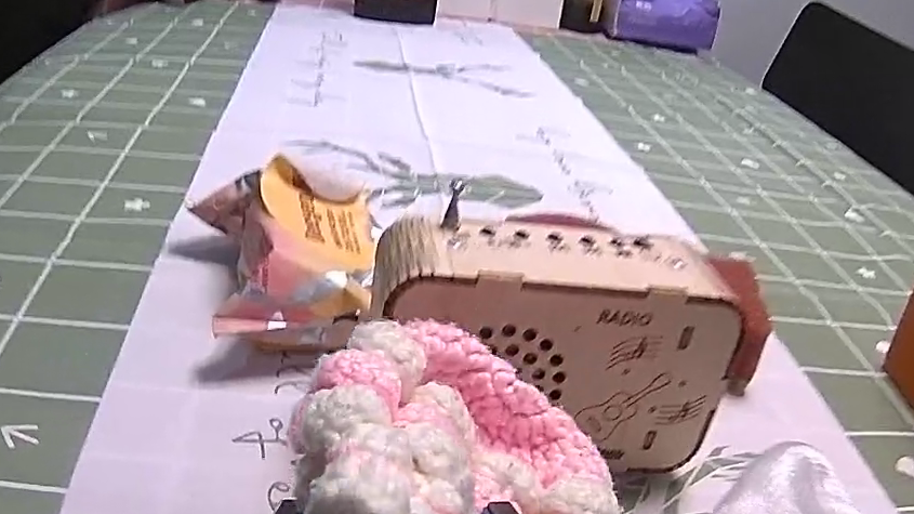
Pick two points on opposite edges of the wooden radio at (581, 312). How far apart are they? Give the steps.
Real span ≈ 10.7 cm
Opposite edges: (441, 222), (719, 400)
Apparent span = √((719 − 441)² + (400 − 222)²) = 330 px
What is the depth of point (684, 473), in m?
0.27
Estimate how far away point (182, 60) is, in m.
0.66
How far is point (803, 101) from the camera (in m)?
0.89
